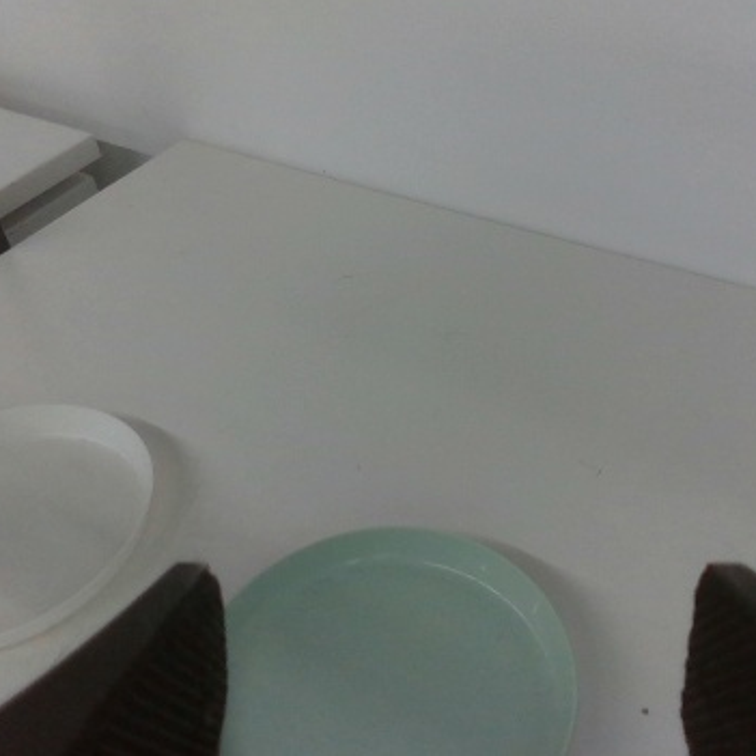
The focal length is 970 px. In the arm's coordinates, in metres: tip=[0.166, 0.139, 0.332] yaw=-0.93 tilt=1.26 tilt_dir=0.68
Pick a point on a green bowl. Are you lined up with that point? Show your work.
Green bowl: pixel (397, 638)
Where the gripper would land if it went straight down: below the picture
Gap right in the picture ~ -0.048 m
Gap up in the picture ~ 0.234 m
Picture right, in the arm's axes = (cos(yaw), sin(yaw)) = (cos(-0.93), sin(-0.93)) = (0.598, -0.802)
Picture up, in the arm's axes = (-sin(yaw), cos(yaw)) = (0.802, 0.598)
Move = gap right * picture right + gap up * picture up = -0.048 * (0.598, -0.802) + 0.234 * (0.802, 0.598) = (0.159, 0.178) m
Target = tip + move = (0.166, 0.139) + (0.159, 0.178) = (0.325, 0.317) m
Distance to move = sqrt(0.159**2 + 0.178**2) = 0.239 m
Lined up (within 0.02 m)? 0.239 >= 0.02, so no
